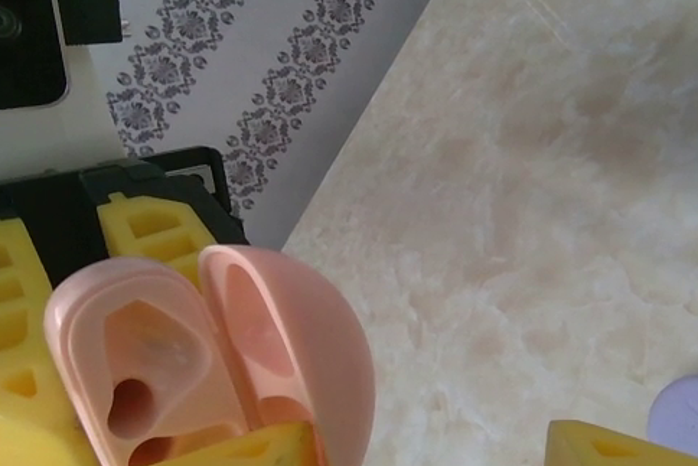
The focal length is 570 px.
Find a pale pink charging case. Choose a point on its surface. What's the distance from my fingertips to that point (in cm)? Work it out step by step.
Where the fingertips would meet: pixel (432, 448), depth ~ 9.3 cm
Pale pink charging case: pixel (173, 371), depth ~ 8.7 cm
Ahead = object depth - fingertip depth = 8.7 - 9.3 = -0.6 cm
Right of the fingertips ~ -4.0 cm
Down from the fingertips ~ -1.4 cm
Straight-line distance = sqrt(ahead**2 + right**2 + down**2) = sqrt((-0.6)**2 + (-4.0)**2 + (-1.4)**2) = 4.3 cm
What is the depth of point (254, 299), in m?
0.087
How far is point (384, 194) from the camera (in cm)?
56.2
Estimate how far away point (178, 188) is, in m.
0.144
